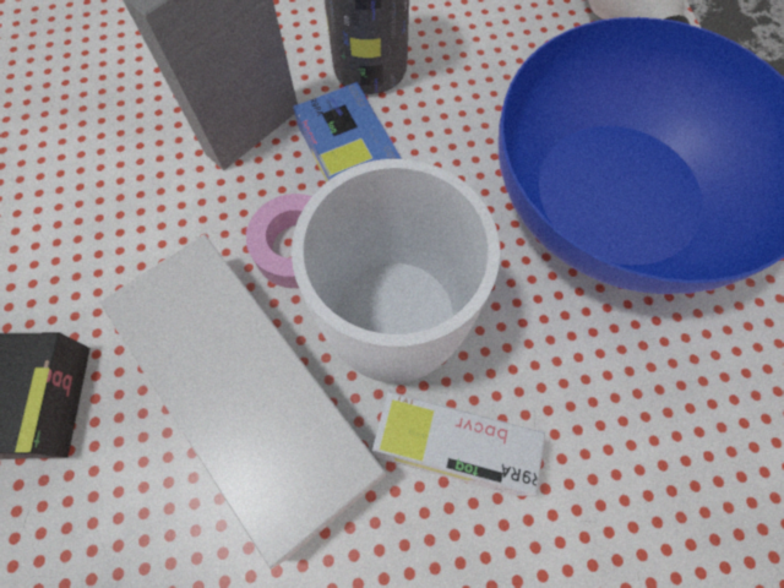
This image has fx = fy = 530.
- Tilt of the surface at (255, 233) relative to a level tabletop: 0°
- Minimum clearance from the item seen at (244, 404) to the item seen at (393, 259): 0.016m
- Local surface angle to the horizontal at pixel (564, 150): 0°
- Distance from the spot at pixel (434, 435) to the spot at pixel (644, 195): 0.209m
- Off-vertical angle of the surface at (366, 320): 90°
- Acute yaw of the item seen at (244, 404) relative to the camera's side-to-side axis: 51°
